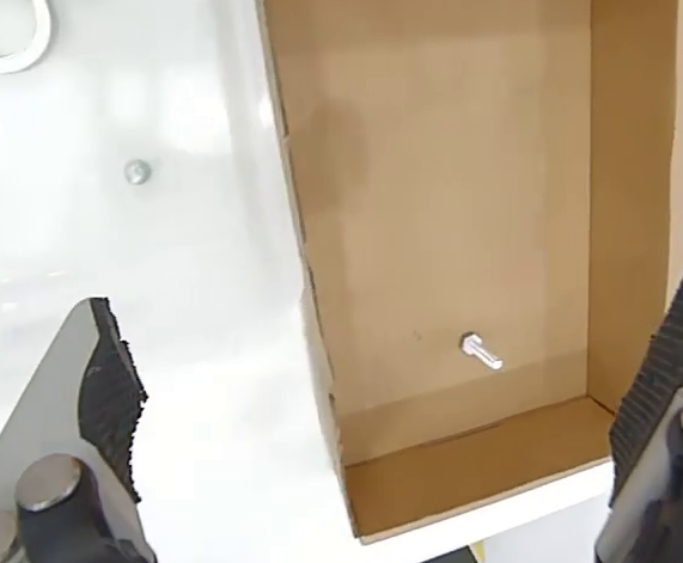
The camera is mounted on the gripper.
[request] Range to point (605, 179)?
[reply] It's 363 mm away.
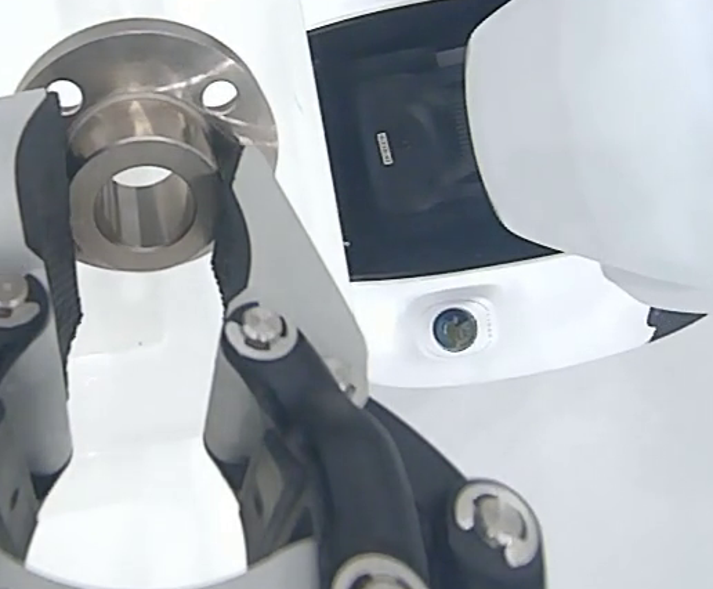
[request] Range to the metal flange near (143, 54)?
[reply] It's 115 mm away.
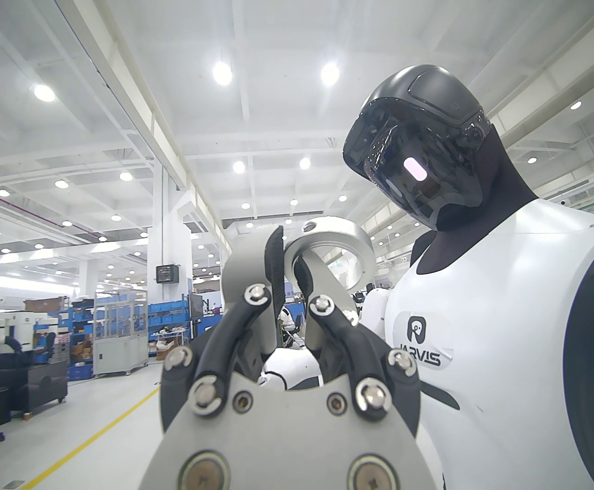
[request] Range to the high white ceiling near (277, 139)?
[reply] It's 5930 mm away.
